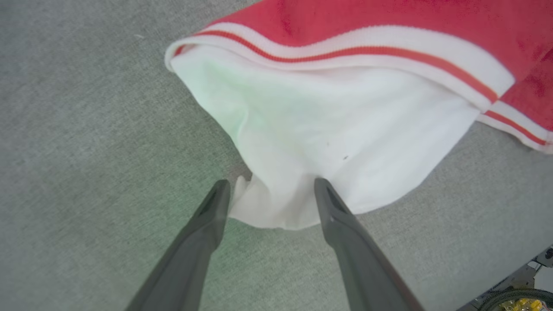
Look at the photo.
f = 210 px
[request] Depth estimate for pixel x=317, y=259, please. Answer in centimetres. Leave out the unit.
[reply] 13.2
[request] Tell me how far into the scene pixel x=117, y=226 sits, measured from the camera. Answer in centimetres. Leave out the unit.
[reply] 12.3
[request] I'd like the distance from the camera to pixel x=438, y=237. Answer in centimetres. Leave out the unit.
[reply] 13.7
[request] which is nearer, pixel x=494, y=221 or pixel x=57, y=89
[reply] pixel x=57, y=89
